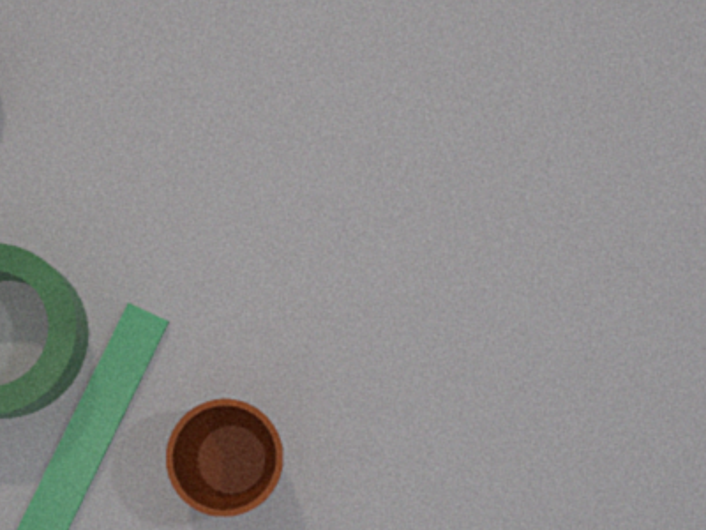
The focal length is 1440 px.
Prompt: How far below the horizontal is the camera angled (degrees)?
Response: 81

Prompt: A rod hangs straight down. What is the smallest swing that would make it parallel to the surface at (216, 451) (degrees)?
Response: 90

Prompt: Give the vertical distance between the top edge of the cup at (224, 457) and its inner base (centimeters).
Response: 6.2

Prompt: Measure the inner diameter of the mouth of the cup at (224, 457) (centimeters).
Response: 6.5

